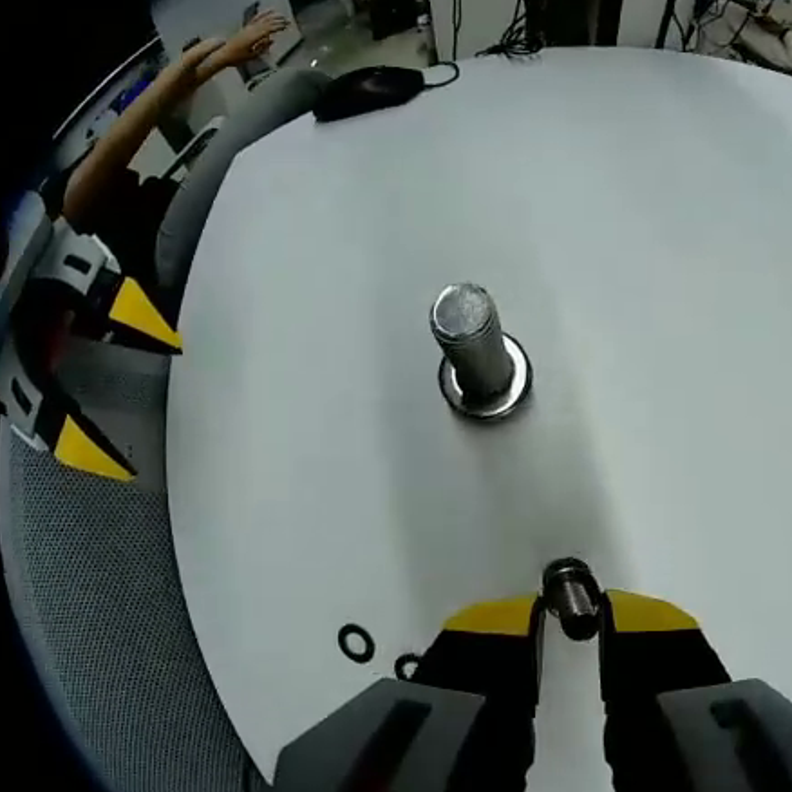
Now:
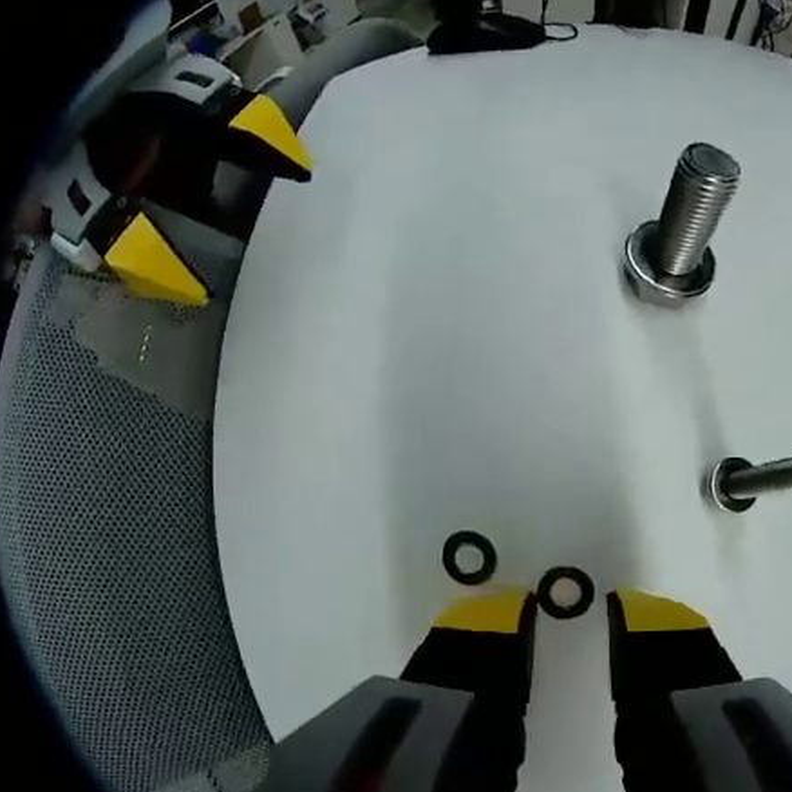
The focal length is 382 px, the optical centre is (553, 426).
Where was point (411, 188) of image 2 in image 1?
[281, 307]
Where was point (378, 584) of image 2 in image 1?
[301, 662]
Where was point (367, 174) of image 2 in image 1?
[249, 289]
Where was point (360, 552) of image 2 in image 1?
[285, 639]
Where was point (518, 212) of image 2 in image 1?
[362, 329]
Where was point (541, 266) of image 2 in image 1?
[380, 390]
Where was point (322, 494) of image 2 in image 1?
[252, 595]
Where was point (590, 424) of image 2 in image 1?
[426, 541]
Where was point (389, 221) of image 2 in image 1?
[265, 347]
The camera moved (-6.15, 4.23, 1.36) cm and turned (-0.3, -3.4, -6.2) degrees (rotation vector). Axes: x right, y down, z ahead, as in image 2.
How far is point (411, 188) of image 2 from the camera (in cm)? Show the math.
Same point in image 1: (281, 307)
Lens distortion: too large to triangulate
Depth by eye ≈ 16.5 cm
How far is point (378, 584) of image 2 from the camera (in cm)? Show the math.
Same point in image 1: (301, 662)
Lens distortion: too large to triangulate
Depth by eye ≈ 12.4 cm
